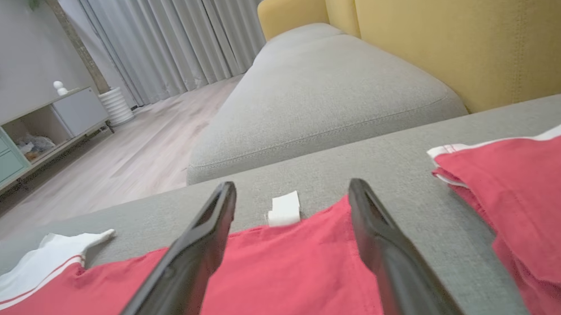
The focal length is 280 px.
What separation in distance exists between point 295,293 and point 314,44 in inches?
47.94

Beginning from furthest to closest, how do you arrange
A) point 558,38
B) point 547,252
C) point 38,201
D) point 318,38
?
point 38,201, point 318,38, point 558,38, point 547,252

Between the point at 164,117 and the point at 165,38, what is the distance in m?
1.297

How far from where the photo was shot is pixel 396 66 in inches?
24.30

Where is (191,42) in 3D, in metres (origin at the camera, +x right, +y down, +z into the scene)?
(-1.078, -1.393, 3.451)

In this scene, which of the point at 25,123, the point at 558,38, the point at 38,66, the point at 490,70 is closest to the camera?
the point at 558,38

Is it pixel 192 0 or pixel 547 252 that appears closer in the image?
pixel 547 252

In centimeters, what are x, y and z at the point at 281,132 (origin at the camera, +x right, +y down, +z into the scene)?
(0.3, -4.5, 52.0)

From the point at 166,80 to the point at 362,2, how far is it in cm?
309.5

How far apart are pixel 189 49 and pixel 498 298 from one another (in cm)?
383.6

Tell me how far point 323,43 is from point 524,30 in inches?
34.50

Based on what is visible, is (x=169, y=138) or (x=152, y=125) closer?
(x=169, y=138)

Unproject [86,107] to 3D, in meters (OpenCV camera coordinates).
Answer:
(-1.762, -0.454, 2.572)

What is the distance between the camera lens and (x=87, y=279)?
0.780 feet

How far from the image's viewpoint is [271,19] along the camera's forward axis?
2.545 metres

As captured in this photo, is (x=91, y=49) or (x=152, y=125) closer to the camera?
(x=152, y=125)

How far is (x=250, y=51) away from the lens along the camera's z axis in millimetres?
3475

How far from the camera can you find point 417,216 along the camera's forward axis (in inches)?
7.58

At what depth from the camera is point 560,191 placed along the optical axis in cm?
13.2

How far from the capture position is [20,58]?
243.5 centimetres

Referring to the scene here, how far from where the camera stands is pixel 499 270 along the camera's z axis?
14.3cm

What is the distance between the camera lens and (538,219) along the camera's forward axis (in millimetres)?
123

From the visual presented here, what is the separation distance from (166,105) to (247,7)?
4.810ft
